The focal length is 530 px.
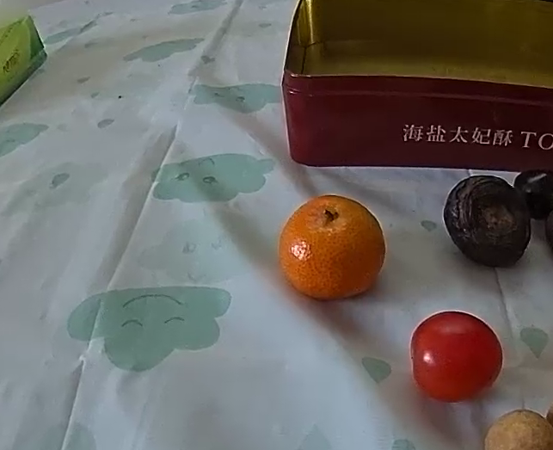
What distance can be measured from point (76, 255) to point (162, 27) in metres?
0.324

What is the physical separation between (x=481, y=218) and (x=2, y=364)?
21.1cm

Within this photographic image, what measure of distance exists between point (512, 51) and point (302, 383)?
0.329 m

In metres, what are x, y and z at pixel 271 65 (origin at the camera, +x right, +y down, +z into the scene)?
(-0.005, -0.120, 0.385)

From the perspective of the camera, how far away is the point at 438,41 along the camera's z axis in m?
0.384

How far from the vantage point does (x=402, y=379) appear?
0.176 meters

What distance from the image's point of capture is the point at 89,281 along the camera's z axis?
23.2 cm

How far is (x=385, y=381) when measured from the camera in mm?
176

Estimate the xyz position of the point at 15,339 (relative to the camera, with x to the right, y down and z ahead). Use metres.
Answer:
(-0.117, 0.046, 0.212)

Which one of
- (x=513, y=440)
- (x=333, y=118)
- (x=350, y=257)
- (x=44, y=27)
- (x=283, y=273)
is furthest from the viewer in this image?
(x=44, y=27)

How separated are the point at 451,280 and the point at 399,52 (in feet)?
0.775

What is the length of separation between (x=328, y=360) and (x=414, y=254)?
0.065 metres

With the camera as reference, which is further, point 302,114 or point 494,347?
point 302,114

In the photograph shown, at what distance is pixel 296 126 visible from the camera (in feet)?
0.873

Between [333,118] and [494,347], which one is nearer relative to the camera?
[494,347]

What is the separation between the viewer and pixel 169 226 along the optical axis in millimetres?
254

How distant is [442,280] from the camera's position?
208 mm

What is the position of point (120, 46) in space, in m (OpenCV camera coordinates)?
(-0.146, -0.175, 0.472)

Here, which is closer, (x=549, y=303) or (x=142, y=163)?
(x=549, y=303)

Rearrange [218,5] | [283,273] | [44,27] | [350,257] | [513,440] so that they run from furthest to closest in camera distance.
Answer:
1. [44,27]
2. [218,5]
3. [283,273]
4. [350,257]
5. [513,440]

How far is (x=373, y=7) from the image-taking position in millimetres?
378

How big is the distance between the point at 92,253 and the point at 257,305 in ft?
0.301

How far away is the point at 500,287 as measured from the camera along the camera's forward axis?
0.667 feet
